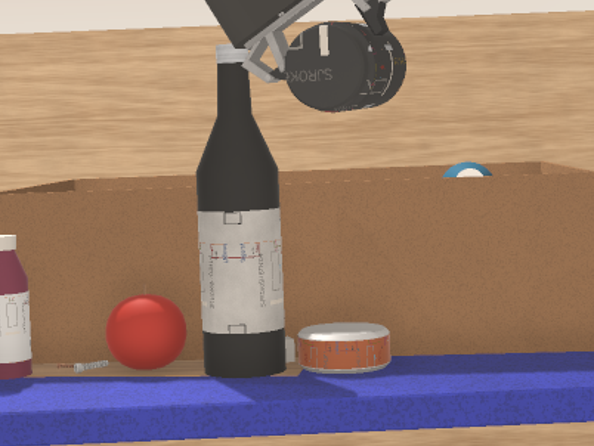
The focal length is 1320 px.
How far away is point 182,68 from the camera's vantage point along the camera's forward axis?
1880 millimetres

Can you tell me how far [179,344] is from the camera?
4.045ft

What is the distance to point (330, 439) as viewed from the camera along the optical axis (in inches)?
75.88

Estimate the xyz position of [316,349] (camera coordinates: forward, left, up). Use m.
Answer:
(1.195, -0.018, -0.114)

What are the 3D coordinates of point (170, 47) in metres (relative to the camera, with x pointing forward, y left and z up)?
(1.877, 0.181, 0.250)

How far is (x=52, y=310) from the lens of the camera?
1298mm

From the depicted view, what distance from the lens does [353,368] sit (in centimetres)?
118.8

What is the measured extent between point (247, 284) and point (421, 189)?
20.4 centimetres

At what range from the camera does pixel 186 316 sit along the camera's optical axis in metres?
1.290

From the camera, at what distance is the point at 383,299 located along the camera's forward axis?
1277 mm

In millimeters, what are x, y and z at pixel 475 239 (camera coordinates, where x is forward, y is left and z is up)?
(1268, -170, -16)

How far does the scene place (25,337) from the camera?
123.4 centimetres

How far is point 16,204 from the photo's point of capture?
4.239 feet
